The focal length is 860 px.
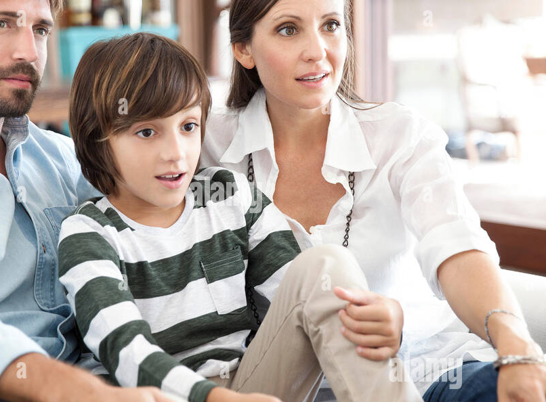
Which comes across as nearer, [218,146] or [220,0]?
[218,146]

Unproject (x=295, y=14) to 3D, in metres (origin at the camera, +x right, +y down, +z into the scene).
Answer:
(0.04, -0.34, 1.56)

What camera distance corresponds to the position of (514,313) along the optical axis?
1.24m

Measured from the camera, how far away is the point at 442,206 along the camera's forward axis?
1.40 metres

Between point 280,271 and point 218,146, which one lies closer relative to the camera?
point 280,271

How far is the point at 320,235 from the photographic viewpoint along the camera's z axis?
153 cm

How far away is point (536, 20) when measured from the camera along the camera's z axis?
366cm

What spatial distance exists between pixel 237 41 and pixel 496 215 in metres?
2.55

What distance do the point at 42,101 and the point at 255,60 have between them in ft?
5.43

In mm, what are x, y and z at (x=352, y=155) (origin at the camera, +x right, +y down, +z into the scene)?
(142, -81, 1549)

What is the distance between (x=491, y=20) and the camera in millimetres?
3898

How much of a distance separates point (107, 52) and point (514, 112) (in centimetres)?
285

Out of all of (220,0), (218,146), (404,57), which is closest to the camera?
(218,146)

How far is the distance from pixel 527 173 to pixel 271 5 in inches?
99.6

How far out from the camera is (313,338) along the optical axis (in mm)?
1194

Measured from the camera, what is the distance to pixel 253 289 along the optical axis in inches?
56.5

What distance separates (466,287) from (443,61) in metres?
3.03

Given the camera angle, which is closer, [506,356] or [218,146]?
[506,356]

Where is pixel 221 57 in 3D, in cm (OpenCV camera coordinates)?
(-30, -83, 497)

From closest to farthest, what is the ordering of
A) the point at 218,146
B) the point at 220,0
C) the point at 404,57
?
the point at 218,146 → the point at 404,57 → the point at 220,0

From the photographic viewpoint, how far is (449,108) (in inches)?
165

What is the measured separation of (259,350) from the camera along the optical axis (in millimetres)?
1253

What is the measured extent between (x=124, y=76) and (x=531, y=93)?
2791mm
